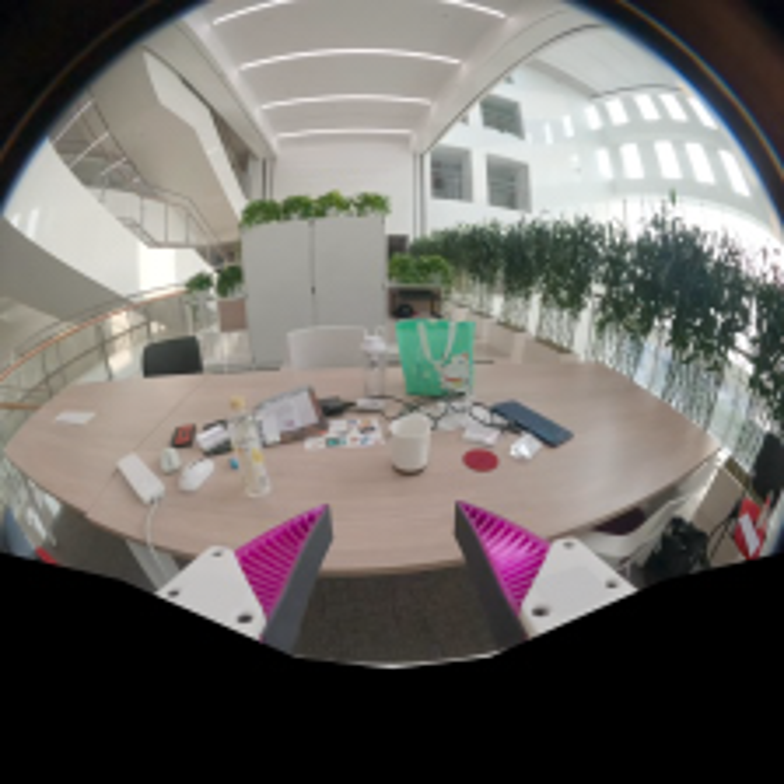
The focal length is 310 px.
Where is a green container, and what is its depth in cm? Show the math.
Pixel: (435, 355)
Endpoints: (400, 358), (470, 358)
Size in the image = 470 − 400 = 70 px
Actual size ≈ 23.3 cm
Depth = focal length × actual size / size in the image = 310 × 23.3 / 70 = 103.2 cm
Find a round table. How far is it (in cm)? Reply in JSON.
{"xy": [526, 474], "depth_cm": 66.2}
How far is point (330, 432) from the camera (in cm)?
85.1
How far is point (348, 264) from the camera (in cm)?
309.5
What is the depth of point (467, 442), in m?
0.80
